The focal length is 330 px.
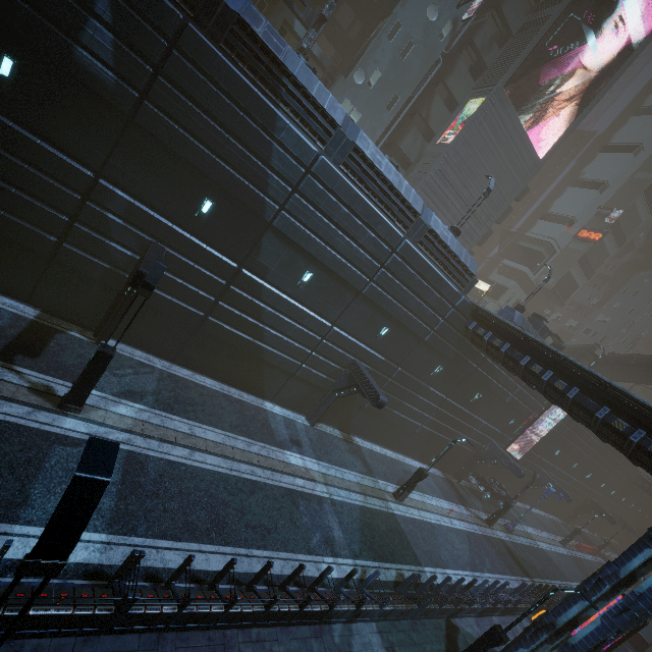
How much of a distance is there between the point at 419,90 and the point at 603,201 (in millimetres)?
37878

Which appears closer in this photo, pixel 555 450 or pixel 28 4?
pixel 28 4

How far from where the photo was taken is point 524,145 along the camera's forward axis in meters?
29.0

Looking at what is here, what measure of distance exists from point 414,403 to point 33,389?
20618 mm

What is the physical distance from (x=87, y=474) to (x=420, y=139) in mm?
33009

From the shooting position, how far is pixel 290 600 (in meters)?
9.48

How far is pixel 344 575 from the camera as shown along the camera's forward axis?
1235 centimetres

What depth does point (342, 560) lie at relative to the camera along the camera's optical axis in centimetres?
1287

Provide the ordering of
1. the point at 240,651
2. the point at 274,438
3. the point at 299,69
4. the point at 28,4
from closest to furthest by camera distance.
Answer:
the point at 240,651
the point at 28,4
the point at 299,69
the point at 274,438

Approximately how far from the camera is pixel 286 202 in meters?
14.3

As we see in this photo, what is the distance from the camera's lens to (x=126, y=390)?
12.7m

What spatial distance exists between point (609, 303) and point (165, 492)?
236 ft

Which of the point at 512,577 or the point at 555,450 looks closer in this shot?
the point at 512,577

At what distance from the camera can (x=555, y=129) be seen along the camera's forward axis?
31250mm

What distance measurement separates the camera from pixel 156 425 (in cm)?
1231

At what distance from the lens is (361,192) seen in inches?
607

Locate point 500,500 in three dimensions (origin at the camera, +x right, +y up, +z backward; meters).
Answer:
(15.95, -15.95, -29.77)

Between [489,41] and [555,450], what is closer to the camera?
[489,41]

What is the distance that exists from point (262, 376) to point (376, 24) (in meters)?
27.7

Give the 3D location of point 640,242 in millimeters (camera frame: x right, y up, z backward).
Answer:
(54891, 14501, -56938)

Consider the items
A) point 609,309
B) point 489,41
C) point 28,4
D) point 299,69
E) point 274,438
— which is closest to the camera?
point 28,4

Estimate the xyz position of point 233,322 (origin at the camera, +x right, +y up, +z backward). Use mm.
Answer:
(-4516, 175, -15969)

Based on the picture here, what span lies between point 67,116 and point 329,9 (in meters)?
17.9
